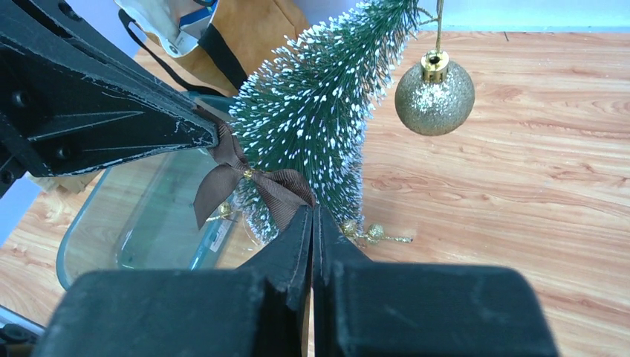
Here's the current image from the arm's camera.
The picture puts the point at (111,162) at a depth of 16.2 centimeters.
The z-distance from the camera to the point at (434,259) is 42.6 centimeters.
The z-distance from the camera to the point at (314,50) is 14.2 centimeters.
